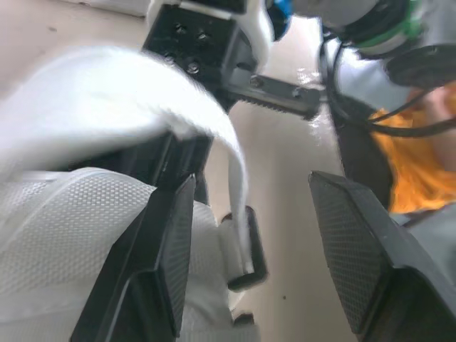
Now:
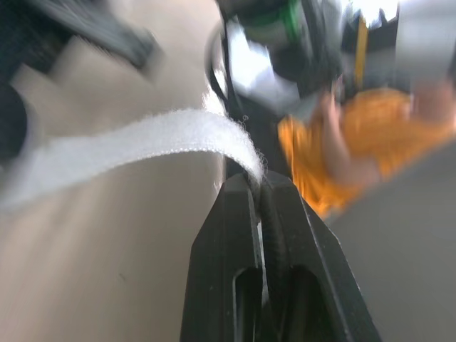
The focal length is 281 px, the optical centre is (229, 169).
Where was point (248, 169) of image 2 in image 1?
moved
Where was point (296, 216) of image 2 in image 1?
on the gripper
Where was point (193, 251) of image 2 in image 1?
on the gripper
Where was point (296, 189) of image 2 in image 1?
on the gripper
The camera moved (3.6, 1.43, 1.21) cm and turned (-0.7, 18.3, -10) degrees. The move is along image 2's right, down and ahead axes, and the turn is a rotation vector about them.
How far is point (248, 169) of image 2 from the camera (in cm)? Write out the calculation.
Match in image 1: it moved, so can't triangulate
Depth by eye ~ 8.4 cm
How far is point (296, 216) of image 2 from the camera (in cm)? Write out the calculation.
Match in image 1: it moves with the camera, so can't triangulate
Depth by eye ~ 6.6 cm
